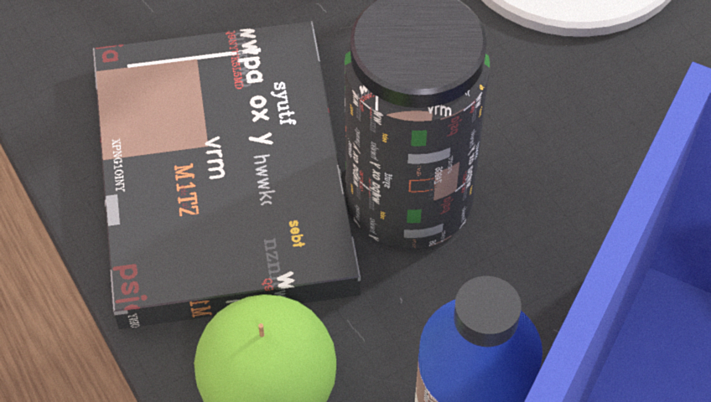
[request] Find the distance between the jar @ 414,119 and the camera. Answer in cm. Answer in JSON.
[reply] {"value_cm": 71.9}
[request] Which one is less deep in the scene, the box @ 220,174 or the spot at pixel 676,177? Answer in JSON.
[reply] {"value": "spot at pixel 676,177"}
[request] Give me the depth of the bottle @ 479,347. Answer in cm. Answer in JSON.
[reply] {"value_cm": 65.2}
